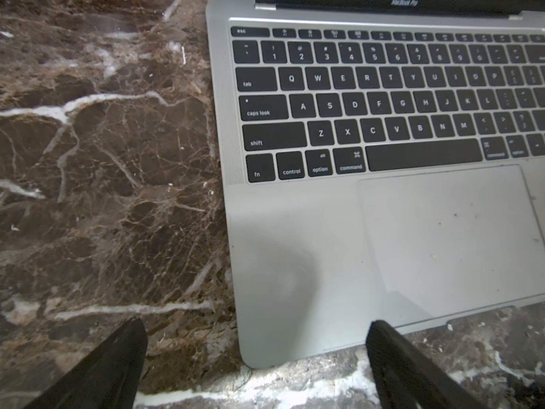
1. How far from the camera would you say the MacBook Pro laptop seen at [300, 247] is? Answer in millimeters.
136 mm
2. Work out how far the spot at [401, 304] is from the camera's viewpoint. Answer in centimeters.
14.6 cm
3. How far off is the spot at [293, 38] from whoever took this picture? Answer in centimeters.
15.9 cm
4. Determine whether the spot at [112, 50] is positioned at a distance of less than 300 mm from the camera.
yes
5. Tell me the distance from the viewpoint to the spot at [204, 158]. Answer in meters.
0.139 m
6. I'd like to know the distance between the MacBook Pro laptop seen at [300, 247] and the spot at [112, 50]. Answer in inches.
6.5 in
